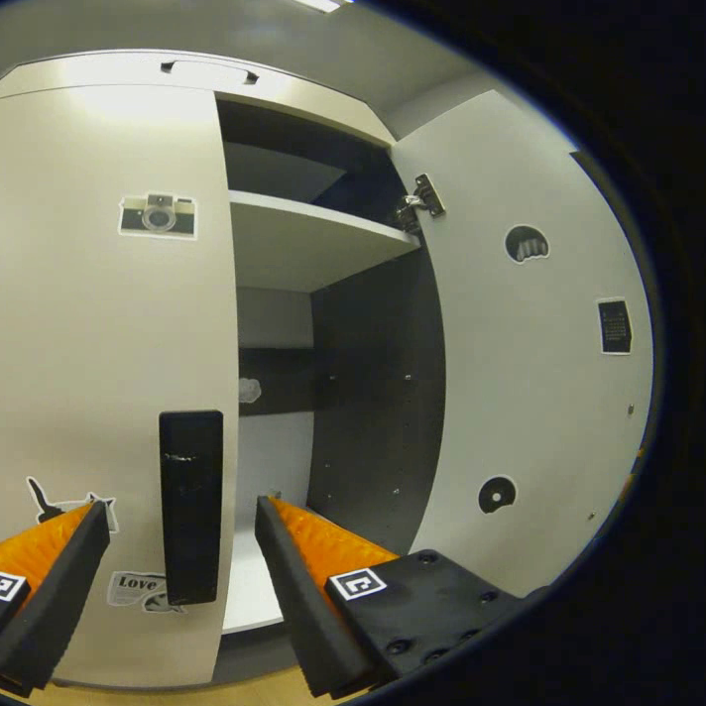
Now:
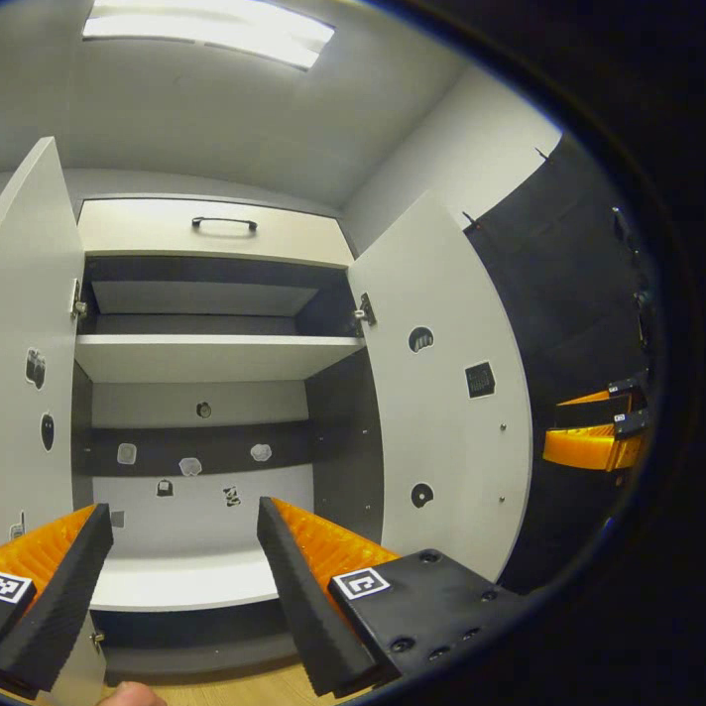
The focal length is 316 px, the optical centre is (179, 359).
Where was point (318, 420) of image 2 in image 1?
[329, 351]
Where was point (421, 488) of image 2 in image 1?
[499, 484]
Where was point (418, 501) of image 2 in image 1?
[489, 503]
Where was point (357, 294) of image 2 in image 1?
[408, 176]
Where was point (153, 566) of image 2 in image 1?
hidden
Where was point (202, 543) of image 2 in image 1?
hidden
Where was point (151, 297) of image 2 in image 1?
hidden
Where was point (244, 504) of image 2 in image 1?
hidden
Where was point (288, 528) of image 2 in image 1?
on the gripper
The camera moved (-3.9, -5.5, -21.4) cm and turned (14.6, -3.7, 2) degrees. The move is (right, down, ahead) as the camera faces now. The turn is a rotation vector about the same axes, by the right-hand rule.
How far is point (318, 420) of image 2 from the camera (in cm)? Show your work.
In image 1: (329, 351)
Lens distortion: too large to triangulate
Depth: about 66.5 cm
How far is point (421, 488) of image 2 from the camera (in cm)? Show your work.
In image 1: (499, 484)
Lens distortion: too large to triangulate
Depth: about 30.3 cm
